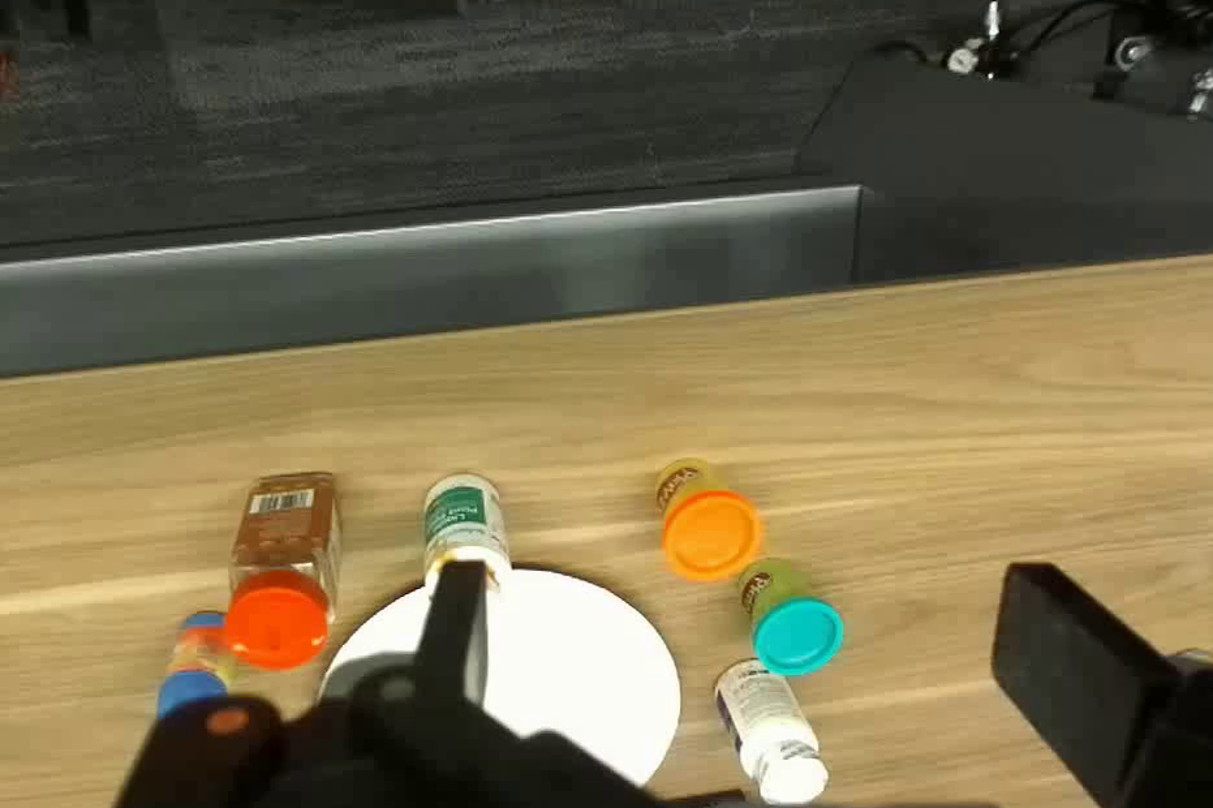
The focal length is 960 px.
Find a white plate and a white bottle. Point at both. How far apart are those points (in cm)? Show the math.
White plate: at (581, 670), depth ≈ 58.7 cm
White bottle: at (761, 713), depth ≈ 56.5 cm
Gap in the image plane ≈ 10.8 cm
Depth gap = 58.7 − 56.5 = 2.2 cm
Distance = √(gap in the image plane² + depth gap²) = √(10.8² + 2.2²) = 11.0 cm
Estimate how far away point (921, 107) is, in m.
1.271
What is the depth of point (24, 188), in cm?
142.8
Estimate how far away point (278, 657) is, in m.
0.421
